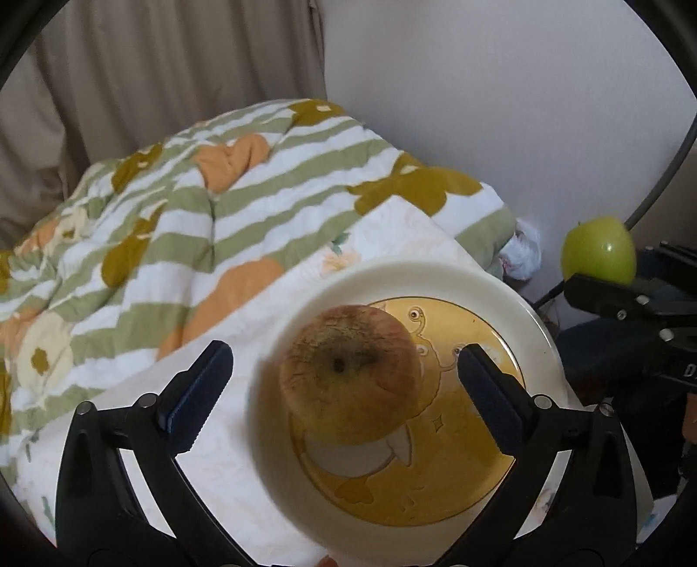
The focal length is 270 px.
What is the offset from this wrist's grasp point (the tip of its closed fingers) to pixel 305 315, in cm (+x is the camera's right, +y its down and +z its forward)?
(-2.5, -0.5, 3.1)

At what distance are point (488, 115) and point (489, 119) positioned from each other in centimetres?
1.0

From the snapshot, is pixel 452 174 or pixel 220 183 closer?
pixel 452 174

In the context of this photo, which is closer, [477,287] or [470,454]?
[470,454]

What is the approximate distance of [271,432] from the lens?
0.125 metres

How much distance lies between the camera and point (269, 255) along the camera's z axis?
408 mm

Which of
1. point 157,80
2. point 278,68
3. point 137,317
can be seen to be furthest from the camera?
point 278,68

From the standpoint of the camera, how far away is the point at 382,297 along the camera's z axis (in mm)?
188

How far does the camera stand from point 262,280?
1.216 feet

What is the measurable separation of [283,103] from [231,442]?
3.440ft

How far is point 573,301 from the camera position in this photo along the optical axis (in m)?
0.102

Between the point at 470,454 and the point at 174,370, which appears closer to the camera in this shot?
the point at 470,454

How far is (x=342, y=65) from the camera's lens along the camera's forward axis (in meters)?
0.829

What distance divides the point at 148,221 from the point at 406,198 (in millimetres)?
558

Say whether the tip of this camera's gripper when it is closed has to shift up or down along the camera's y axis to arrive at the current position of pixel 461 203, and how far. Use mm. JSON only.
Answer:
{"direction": "up", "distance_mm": 135}

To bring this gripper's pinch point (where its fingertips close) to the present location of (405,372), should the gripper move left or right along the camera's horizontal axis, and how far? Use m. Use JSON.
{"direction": "right", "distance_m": 0.025}

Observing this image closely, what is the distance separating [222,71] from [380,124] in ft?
2.332

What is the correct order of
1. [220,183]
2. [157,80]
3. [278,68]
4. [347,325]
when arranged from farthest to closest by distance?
[278,68] → [157,80] → [220,183] → [347,325]

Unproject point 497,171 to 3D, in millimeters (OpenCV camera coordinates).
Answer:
(387, -245, 581)

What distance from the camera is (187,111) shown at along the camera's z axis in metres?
0.846

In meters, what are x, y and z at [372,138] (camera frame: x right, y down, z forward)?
(0.068, -0.341, 0.654)

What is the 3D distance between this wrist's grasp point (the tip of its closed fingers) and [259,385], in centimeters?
5.7

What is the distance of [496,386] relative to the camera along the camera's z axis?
0.243 feet

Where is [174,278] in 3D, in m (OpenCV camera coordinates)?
(-0.278, 0.020, 0.368)

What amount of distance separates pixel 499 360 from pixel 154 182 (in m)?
0.854

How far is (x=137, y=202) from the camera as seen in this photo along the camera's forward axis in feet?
1.763

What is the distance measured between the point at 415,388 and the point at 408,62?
832mm
